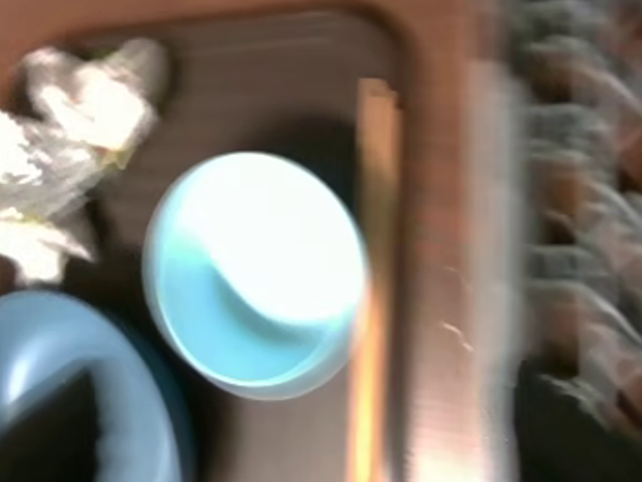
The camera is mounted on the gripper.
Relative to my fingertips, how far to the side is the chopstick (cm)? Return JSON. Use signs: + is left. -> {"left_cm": -4.6}
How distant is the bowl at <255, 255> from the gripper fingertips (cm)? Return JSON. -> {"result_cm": 24.9}
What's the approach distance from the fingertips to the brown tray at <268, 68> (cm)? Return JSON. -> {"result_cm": 28.7}
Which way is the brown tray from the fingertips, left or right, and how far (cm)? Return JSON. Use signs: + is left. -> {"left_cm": 1.7}
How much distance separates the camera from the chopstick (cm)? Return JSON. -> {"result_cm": 32.3}
